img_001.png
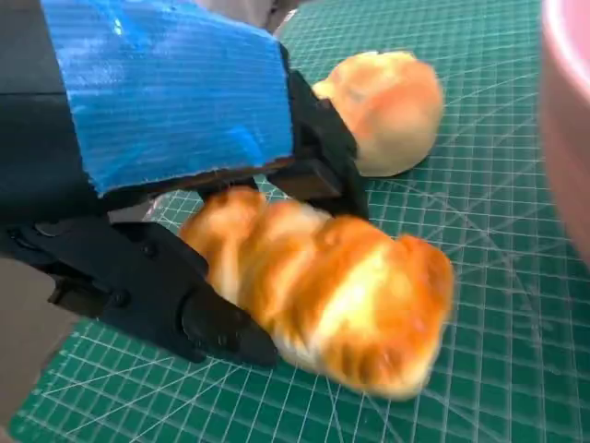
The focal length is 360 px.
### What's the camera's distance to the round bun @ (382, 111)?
17.8 cm

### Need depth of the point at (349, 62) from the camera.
19.3 cm

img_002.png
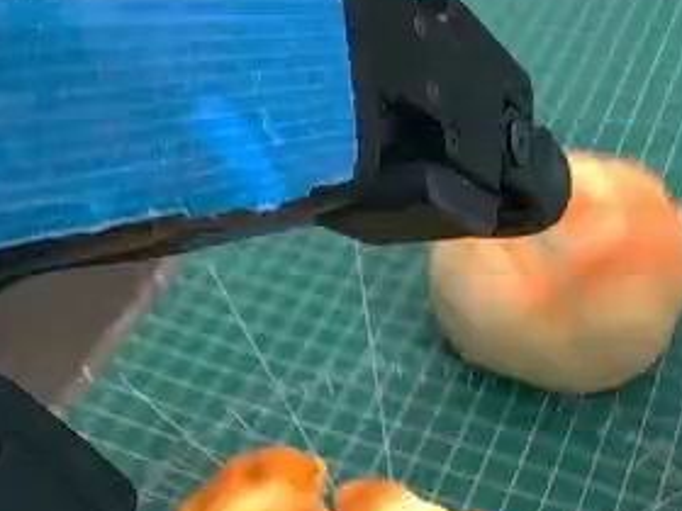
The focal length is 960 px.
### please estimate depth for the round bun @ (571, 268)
26.4 cm

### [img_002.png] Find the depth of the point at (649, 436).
27.2 cm

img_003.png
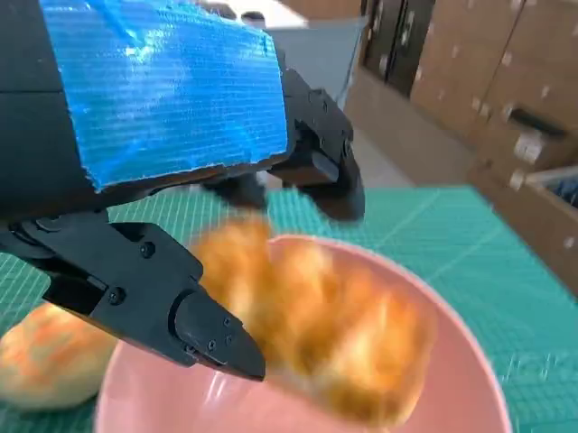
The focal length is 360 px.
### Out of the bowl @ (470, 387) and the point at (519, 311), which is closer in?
the bowl @ (470, 387)

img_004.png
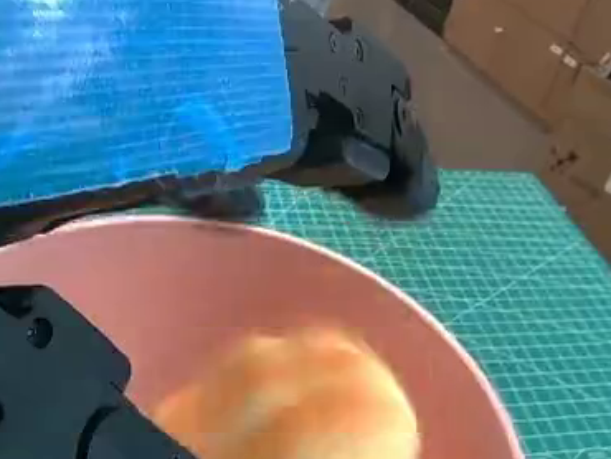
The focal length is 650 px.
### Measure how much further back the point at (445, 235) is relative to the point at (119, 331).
21.0 cm

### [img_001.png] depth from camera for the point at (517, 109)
21.1 cm

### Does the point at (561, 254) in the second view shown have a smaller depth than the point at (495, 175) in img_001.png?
no

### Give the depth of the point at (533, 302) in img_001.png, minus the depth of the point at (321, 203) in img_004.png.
-30.9 cm

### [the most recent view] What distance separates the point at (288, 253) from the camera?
24.2 cm

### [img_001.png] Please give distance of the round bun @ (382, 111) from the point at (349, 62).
3.7 cm

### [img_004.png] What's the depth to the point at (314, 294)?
24.2 cm

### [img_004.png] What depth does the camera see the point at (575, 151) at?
169.7 cm

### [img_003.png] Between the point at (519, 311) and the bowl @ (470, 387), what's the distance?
19.0 cm

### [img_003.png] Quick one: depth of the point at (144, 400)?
18.0 cm

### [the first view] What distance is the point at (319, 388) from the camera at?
14.3 cm

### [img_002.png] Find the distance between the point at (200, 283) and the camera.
33.1 cm

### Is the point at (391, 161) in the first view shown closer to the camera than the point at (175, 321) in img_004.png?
yes

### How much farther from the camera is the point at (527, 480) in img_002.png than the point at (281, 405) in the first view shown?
12.1 cm

